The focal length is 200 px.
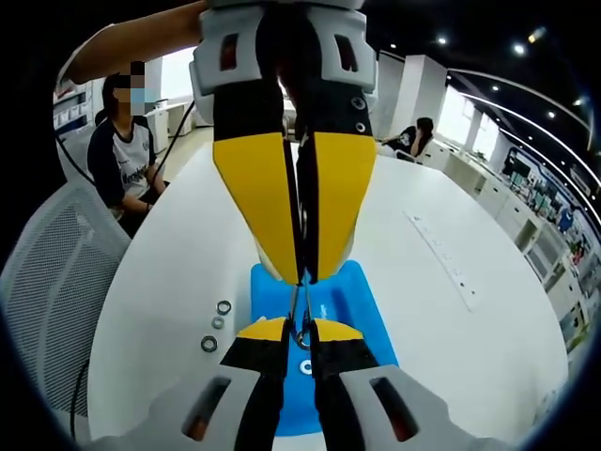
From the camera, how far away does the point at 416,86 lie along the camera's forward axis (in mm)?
2740

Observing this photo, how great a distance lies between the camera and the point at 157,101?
2.667m

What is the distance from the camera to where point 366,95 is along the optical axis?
0.200 ft

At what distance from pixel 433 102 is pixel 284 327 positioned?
482.5 cm

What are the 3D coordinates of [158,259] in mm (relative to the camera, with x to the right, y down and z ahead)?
(-215, 45, 238)

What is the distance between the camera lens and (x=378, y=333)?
0.525 feet

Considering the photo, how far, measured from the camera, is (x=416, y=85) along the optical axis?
2.718m

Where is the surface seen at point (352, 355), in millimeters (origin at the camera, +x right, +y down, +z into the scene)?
(20, 51, 67)

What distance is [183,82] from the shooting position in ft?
9.650

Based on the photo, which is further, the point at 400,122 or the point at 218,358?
the point at 400,122

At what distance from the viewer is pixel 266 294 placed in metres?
0.224

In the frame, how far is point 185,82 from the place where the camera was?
116.40 inches

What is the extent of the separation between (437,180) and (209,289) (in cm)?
91.6

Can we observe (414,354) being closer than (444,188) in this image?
Yes

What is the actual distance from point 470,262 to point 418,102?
4200mm

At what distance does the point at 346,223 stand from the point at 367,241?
0.298 metres

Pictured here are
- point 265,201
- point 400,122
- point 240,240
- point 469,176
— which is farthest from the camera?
point 400,122

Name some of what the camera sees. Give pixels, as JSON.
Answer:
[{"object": "tweezers", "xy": [300, 303]}]
